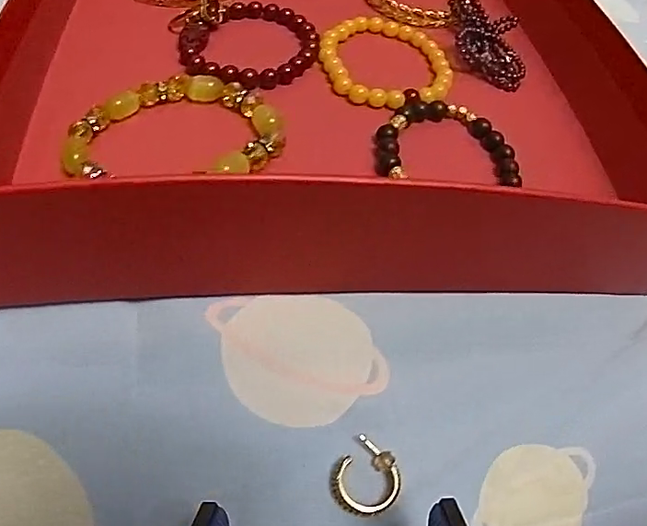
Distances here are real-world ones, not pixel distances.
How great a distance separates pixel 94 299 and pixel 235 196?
0.057m

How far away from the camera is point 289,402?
146 mm

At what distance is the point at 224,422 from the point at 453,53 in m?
0.203

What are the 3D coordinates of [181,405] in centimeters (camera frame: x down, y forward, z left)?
(3.6, 14.1, 3.7)

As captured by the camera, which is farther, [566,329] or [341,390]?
[566,329]

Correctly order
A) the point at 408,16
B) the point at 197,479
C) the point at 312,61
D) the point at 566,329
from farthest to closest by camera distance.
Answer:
the point at 408,16
the point at 312,61
the point at 566,329
the point at 197,479

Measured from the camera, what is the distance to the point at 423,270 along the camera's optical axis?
16.1 centimetres

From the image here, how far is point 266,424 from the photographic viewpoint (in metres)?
0.142

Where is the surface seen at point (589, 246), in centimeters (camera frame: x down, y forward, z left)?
(-0.7, 15.8, -8.0)

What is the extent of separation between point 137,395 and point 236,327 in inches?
1.31

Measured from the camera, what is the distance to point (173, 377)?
14.5 centimetres

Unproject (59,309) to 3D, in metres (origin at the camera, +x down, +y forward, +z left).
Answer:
(0.011, 0.151, 0.076)

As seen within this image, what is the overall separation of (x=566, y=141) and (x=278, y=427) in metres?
0.180

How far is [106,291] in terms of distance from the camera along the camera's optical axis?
0.149 metres

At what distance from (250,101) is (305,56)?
42mm

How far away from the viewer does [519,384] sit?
0.528 feet

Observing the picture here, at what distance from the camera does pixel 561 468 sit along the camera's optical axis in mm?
148

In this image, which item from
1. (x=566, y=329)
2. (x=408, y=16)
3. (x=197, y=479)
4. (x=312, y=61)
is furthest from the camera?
(x=408, y=16)

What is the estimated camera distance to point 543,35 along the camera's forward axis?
26.7cm

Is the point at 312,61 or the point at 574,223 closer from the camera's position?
the point at 574,223

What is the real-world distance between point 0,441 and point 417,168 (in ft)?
0.535

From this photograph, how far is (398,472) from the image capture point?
138 millimetres

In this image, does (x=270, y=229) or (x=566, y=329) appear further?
(x=566, y=329)
